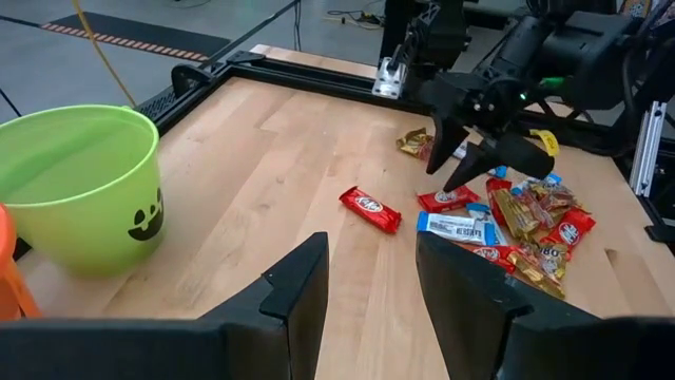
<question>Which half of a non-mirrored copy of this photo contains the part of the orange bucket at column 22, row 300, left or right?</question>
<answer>left</answer>
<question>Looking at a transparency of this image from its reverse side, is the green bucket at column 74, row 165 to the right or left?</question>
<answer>right</answer>
